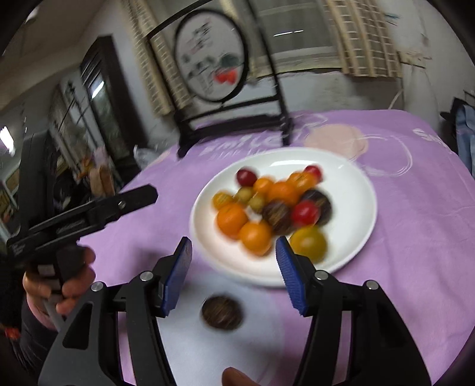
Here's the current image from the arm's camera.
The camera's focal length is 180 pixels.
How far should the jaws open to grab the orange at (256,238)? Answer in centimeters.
3.6
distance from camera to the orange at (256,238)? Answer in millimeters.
190
